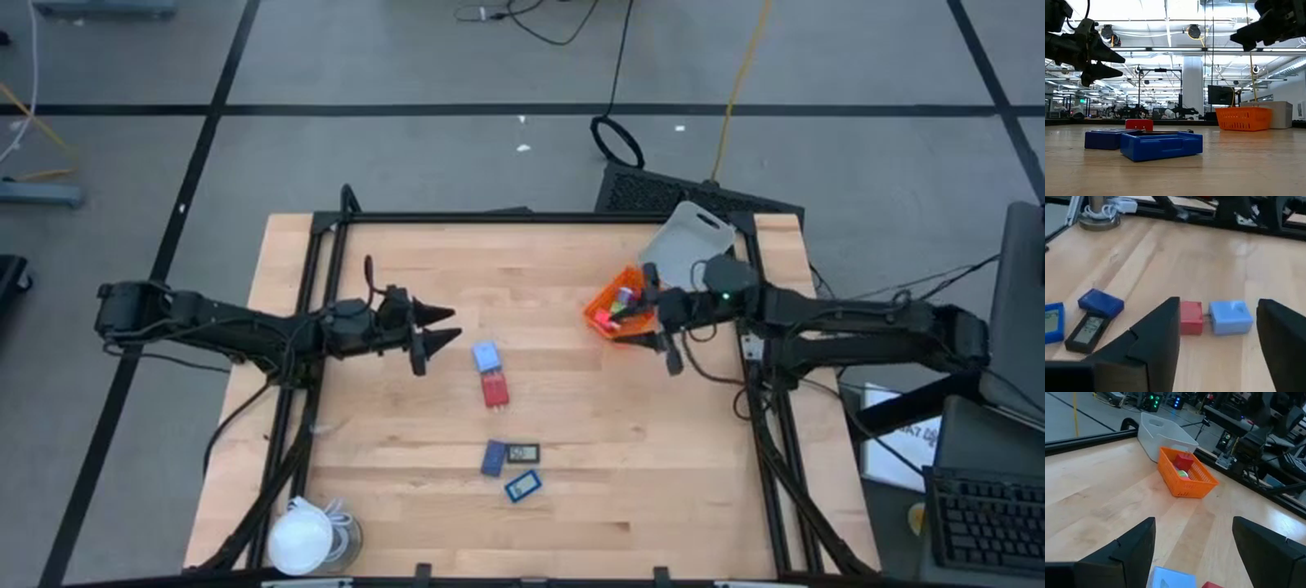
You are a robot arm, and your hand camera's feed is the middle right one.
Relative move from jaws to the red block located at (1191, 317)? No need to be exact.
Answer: 1 centimeter to the left; 15 centimeters down; 22 centimeters forward
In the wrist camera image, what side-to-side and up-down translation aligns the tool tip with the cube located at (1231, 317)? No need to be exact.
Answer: 4 centimeters to the right; 15 centimeters down
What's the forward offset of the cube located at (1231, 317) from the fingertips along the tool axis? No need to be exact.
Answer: 23 centimeters
